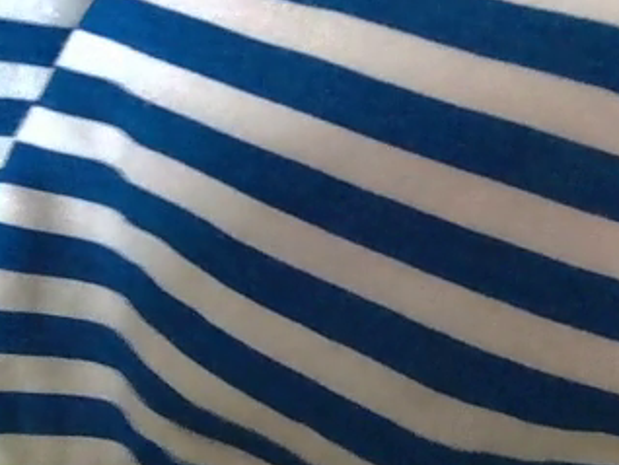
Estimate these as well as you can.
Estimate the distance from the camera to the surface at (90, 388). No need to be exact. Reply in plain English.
Approximately 10 cm.
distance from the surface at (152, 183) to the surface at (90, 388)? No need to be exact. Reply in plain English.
Looks like 3 cm.
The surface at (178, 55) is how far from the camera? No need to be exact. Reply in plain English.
9 cm from the camera.
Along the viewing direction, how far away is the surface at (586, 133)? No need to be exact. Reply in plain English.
7 cm, roughly.
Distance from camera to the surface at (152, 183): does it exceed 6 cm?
Yes.
